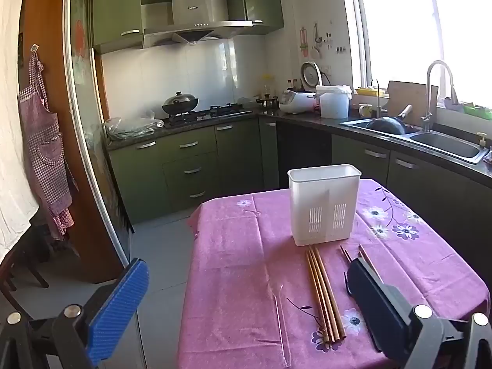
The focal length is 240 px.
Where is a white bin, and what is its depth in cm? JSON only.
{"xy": [322, 194], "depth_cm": 44.9}
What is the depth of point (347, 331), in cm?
30.4
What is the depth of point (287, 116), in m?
1.68
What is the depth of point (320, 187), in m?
0.44
